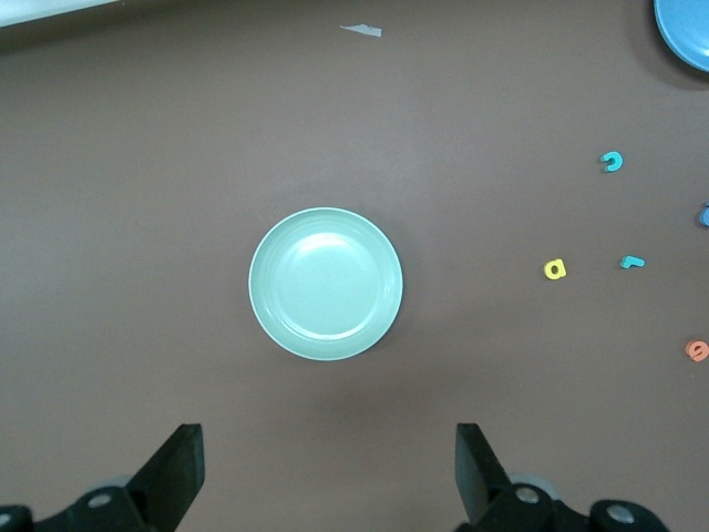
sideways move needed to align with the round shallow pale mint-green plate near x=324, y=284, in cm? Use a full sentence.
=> The off-center distance of the round shallow pale mint-green plate from the gripper centerline is 3.5 cm to the left.
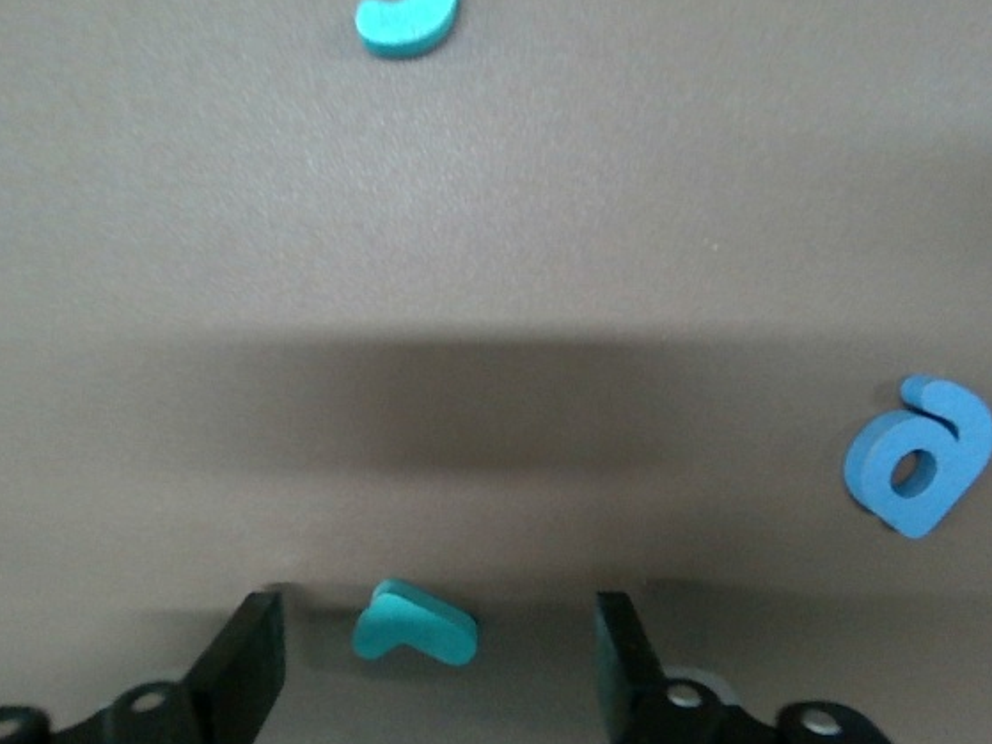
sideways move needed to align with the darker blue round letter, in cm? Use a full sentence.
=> The off-center distance of the darker blue round letter from the gripper centerline is 10.8 cm to the right.
